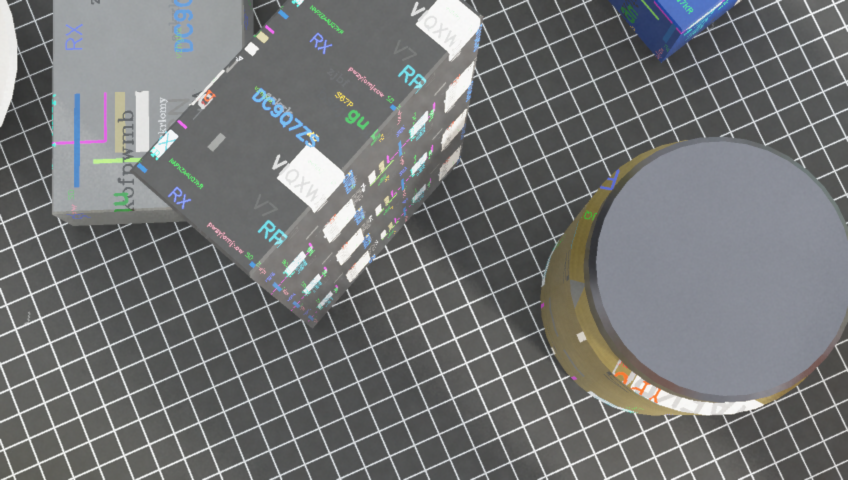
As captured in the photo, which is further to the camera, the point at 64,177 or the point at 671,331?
the point at 64,177

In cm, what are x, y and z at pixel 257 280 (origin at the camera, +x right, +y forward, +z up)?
(-4.3, 30.3, -1.0)

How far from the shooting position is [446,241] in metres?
0.469

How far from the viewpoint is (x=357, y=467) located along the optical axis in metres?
0.456

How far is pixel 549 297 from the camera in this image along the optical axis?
1.408 ft

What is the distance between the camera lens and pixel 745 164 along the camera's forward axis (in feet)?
1.169

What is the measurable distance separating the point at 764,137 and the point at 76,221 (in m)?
0.274

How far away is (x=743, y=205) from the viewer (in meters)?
0.355

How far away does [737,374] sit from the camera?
0.347 m

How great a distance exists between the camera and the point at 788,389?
1.200 ft

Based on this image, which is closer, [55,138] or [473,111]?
[55,138]

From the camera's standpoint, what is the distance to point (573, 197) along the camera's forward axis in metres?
0.472

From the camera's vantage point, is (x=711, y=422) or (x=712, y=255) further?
(x=711, y=422)

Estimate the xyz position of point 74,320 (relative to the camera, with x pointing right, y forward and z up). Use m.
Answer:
(-0.137, 0.464, -0.032)

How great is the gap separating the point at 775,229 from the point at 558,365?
131mm

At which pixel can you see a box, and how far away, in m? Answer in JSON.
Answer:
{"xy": [321, 140], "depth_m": 0.296}

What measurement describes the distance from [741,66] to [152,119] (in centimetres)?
23.5

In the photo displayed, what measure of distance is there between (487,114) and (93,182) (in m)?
0.156
